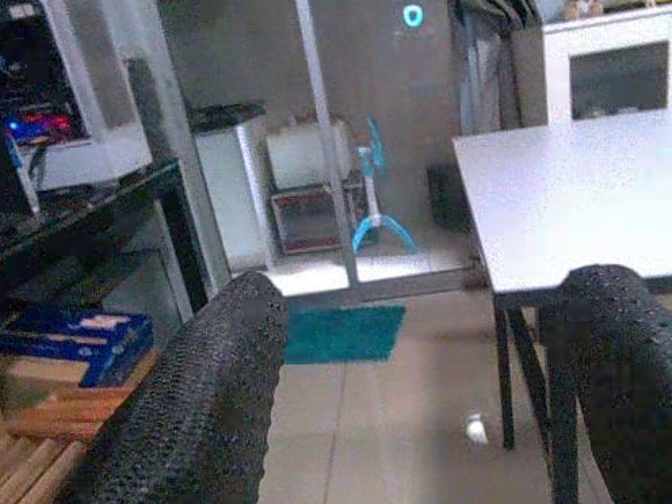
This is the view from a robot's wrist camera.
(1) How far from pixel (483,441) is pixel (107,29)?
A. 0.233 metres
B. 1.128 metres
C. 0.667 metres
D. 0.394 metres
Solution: B.
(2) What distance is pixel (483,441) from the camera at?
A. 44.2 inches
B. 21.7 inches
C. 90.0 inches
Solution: A.
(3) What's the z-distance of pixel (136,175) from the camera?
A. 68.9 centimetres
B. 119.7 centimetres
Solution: B.
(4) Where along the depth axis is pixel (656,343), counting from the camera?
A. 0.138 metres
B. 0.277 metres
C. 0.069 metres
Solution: C.
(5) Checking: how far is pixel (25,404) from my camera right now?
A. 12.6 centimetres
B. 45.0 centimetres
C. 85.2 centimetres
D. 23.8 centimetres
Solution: C.
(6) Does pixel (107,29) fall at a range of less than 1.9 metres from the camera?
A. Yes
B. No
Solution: A.
